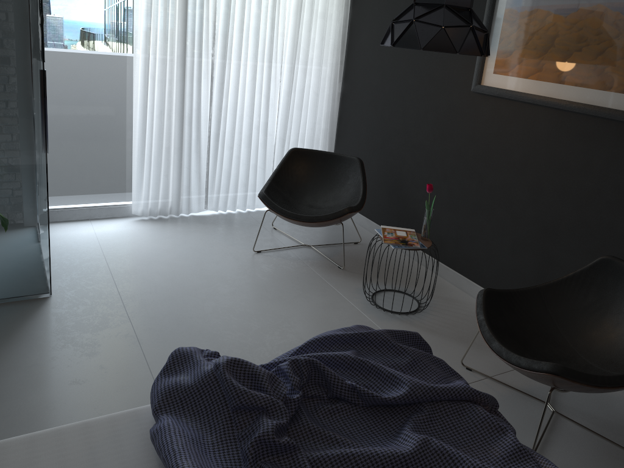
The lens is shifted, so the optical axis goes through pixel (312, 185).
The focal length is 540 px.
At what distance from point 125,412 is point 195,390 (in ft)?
0.91

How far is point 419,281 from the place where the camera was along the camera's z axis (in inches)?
149

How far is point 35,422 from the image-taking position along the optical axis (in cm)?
214

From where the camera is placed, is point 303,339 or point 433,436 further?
point 303,339

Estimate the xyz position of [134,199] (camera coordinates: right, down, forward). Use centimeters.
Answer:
(-142, 11, 431)

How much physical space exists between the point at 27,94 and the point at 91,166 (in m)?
1.53

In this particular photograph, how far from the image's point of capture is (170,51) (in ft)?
13.5

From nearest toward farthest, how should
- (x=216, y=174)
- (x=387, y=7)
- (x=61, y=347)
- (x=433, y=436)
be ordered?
1. (x=433, y=436)
2. (x=61, y=347)
3. (x=387, y=7)
4. (x=216, y=174)

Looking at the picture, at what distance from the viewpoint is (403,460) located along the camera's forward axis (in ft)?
4.57

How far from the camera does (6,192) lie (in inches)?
111

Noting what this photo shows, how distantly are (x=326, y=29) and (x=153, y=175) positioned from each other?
1944 millimetres

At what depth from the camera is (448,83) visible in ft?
12.3

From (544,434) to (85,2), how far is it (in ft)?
12.7

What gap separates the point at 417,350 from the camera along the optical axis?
1.81 m

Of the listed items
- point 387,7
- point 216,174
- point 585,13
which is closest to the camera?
point 585,13

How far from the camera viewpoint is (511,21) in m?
3.24

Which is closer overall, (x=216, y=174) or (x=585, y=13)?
(x=585, y=13)

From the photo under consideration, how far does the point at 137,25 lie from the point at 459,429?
348 centimetres

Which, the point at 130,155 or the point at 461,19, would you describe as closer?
the point at 461,19

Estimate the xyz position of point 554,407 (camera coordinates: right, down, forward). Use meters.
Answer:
(1.16, 1.06, 2.57)

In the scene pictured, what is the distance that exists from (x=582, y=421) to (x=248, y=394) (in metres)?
1.84

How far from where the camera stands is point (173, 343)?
9.04 ft

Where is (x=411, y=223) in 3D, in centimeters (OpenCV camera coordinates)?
(77, 29, 416)
